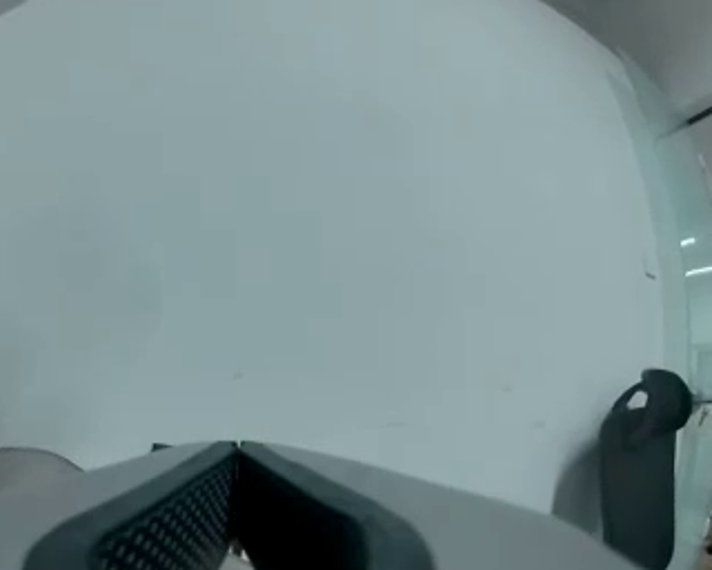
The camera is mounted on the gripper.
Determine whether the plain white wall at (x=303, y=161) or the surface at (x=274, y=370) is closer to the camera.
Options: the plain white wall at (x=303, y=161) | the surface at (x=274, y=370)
the surface at (x=274, y=370)
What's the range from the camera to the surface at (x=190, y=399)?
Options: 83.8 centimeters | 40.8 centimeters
40.8 centimeters
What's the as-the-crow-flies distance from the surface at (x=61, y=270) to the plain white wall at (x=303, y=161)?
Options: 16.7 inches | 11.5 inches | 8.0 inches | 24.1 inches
16.7 inches
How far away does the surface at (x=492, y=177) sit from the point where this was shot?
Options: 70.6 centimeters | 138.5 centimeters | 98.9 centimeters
70.6 centimeters
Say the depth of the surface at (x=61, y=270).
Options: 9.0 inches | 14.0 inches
14.0 inches
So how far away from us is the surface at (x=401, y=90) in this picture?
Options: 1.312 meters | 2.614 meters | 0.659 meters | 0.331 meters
0.659 meters
